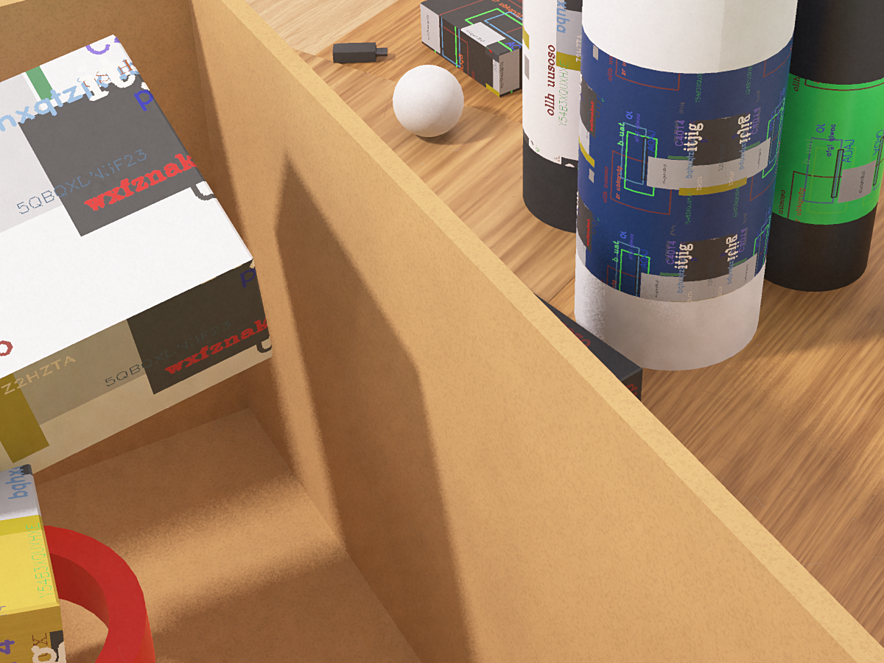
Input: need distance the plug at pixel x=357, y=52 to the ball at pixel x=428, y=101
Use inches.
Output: 4.4
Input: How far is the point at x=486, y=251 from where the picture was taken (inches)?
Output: 16.5
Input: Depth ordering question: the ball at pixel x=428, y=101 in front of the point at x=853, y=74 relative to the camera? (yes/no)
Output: no
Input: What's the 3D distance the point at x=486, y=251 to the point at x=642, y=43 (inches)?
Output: 9.0
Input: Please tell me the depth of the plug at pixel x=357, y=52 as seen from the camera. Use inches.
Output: 37.2
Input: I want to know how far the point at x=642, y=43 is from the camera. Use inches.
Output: 24.3
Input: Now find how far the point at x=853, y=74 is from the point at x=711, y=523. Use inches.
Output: 15.5
